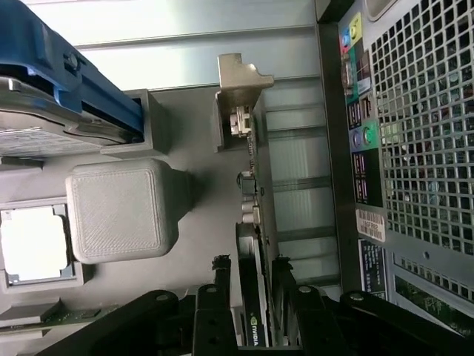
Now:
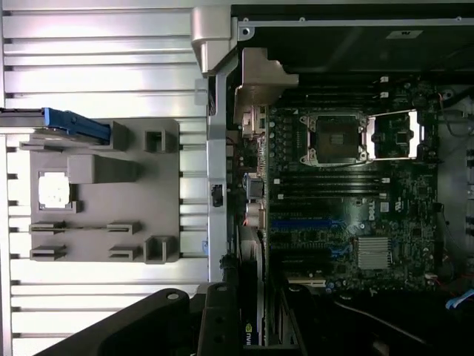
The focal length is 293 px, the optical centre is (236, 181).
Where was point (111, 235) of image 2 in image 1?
hidden
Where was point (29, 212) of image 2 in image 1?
out of view
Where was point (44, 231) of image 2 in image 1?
[23, 334]
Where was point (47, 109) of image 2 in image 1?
out of view
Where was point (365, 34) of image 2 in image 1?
out of view
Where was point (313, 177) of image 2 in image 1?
out of view
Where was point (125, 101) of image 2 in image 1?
[157, 60]
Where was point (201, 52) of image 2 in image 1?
out of view
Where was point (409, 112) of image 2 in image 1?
out of view
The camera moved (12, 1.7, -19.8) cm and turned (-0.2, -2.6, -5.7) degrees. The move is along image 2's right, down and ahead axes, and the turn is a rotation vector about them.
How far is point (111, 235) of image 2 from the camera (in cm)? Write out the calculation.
Same point in image 1: hidden, so can't triangulate
Depth by eye: about 42.0 cm
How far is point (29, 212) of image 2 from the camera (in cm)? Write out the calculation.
Same point in image 1: out of view, so can't triangulate
Depth by eye: about 43.1 cm
